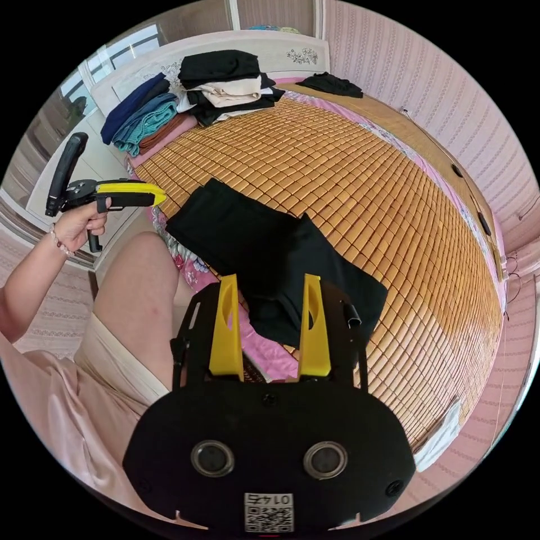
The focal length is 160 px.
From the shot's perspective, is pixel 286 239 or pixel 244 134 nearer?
pixel 286 239

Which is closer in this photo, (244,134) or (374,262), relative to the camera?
(374,262)

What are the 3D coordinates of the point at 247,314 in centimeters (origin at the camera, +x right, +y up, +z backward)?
(-4.3, -6.9, -27.9)

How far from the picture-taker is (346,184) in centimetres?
34.7

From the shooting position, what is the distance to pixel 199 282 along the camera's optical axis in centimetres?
31.5

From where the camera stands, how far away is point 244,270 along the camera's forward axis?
0.954 feet

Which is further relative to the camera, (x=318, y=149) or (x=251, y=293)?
(x=318, y=149)

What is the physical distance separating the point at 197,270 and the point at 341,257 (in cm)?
29.8

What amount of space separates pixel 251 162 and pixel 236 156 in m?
0.060

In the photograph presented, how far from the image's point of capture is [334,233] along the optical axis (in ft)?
1.022

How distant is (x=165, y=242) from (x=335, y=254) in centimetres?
40.7

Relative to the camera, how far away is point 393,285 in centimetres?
27.9

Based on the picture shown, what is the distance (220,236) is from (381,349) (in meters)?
0.401

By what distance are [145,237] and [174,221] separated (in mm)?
93

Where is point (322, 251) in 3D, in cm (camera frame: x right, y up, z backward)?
(9.8, 4.8, -28.7)

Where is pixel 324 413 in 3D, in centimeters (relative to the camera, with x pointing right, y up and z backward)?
(1.8, -4.6, -3.9)

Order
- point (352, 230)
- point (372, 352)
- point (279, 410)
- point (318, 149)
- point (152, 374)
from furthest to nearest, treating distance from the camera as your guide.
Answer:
1. point (318, 149)
2. point (352, 230)
3. point (372, 352)
4. point (152, 374)
5. point (279, 410)

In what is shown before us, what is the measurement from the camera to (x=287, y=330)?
25.7 centimetres

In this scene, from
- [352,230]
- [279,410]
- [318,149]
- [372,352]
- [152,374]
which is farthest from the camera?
[318,149]

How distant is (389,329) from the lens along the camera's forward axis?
0.840ft

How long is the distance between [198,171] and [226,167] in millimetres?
88

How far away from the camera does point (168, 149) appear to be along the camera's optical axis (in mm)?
419

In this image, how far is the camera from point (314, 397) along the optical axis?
1.73 inches
